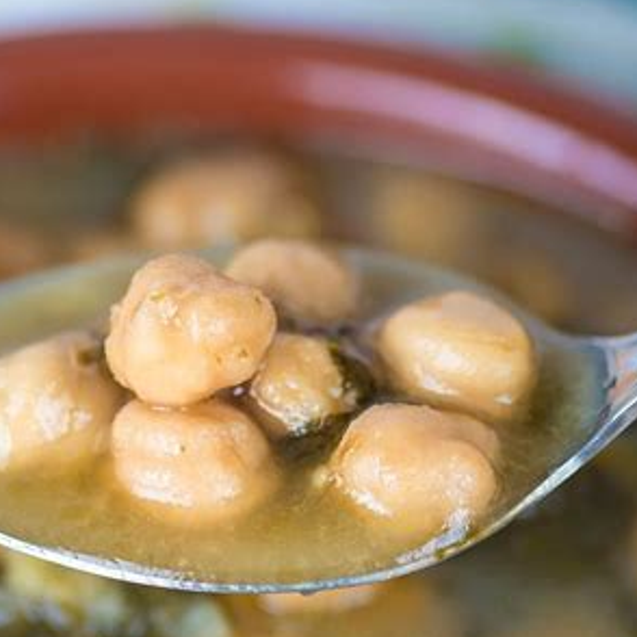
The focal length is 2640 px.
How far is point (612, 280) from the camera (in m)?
0.248
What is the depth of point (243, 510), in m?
0.202
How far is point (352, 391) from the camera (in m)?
0.206
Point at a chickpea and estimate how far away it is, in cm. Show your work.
Position in the image: (224, 200)
Opposite edges: (131, 209), (308, 193)
Apparent size = √((308 - 131)² + (209 - 193)²) = 178 px
Actual size ≈ 1.7 cm
Distance from the camera = focal length · actual size / apparent size = 2640 · 1.7 / 178 = 25.2 cm
